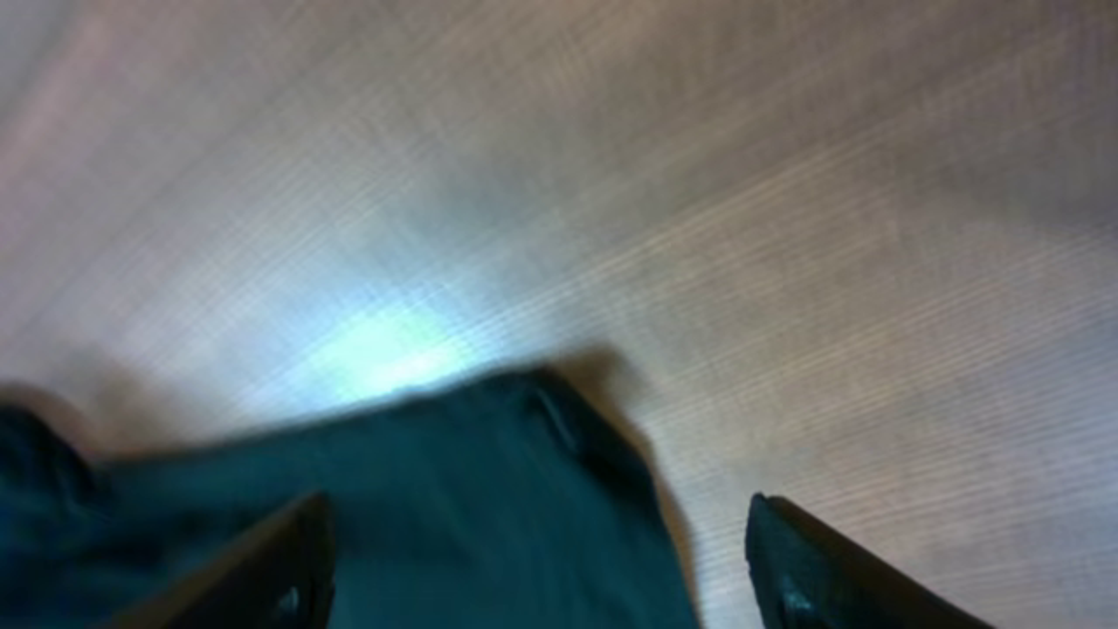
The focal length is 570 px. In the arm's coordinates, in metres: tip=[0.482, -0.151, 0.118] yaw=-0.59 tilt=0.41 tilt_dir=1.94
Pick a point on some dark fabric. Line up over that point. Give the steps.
Dark fabric: pixel (483, 481)
Spot straight below the gripper: (669, 346)
Gap right in the picture ≈ -0.080 m
Gap up in the picture ≈ -0.071 m
Picture right, in the arm's axes = (cos(yaw), sin(yaw)) = (cos(-0.59), sin(-0.59)) = (0.831, -0.556)
Picture up, in the arm's axes = (-sin(yaw), cos(yaw)) = (0.556, 0.831)
Move = gap right × picture right + gap up × picture up = -0.080 × (0.831, -0.556) + (-0.071) × (0.556, 0.831) = (-0.106, -0.015) m
Target = tip + move = (0.482, -0.151) + (-0.106, -0.015) = (0.376, -0.166) m
Distance to move = √((-0.106)² + (-0.015)²) = 0.107 m
Lined up before moving (within 0.02 m)? 0.107 ≥ 0.02, so no
